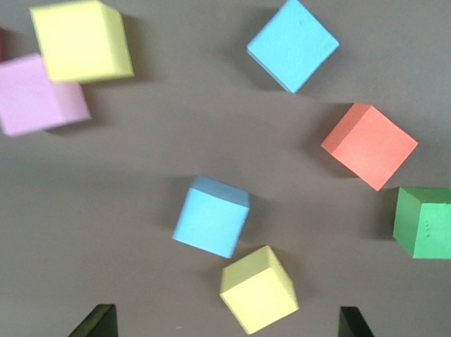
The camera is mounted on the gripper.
Answer with one object name: which is farther from the gripper's fingertips, the green block at (434, 217) or the orange block at (366, 141)?
Answer:
the green block
The yellow foam cube at (258, 292) to the right of fingertips? Return a boolean.
Answer:
true
In the wrist camera image, does the orange block at (366, 141) need to be moved right or left to be at the light blue block at (292, 45)?
Answer:
left
